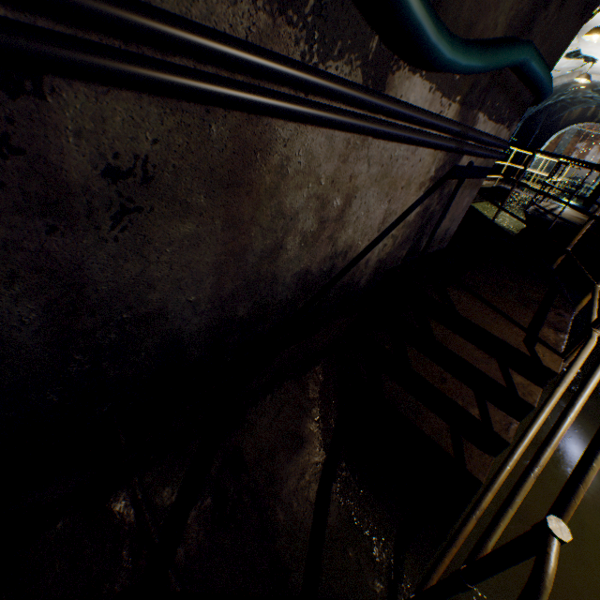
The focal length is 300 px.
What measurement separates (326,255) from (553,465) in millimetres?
2777

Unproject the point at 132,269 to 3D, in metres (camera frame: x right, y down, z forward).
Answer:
(-0.58, -0.11, 1.04)

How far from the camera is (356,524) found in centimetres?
175

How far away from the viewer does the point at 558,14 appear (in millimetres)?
2072

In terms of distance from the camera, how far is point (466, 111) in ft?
6.70

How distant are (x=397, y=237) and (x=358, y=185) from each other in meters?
0.94

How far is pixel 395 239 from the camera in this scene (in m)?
2.46

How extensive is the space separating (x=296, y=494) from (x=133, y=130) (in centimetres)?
189

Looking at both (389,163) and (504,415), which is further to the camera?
(504,415)

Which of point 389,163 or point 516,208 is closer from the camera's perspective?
point 389,163

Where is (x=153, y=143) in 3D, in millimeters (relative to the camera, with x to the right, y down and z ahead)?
(-422, -449, 864)

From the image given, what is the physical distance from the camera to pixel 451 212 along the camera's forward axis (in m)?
3.06

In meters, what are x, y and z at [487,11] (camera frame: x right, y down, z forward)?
(0.97, -1.49, 1.55)

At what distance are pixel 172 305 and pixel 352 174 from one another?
3.64ft

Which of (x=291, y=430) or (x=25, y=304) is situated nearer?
(x=25, y=304)

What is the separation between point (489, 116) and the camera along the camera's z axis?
2.36m

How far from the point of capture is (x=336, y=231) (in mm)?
1784

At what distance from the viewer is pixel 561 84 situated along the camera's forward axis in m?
11.2

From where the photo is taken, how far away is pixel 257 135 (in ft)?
3.52

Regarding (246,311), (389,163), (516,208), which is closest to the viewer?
(246,311)

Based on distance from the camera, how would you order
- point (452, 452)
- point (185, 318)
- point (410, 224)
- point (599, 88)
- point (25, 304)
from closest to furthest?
1. point (25, 304)
2. point (185, 318)
3. point (452, 452)
4. point (410, 224)
5. point (599, 88)

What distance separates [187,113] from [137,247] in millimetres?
445

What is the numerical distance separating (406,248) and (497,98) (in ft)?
4.15
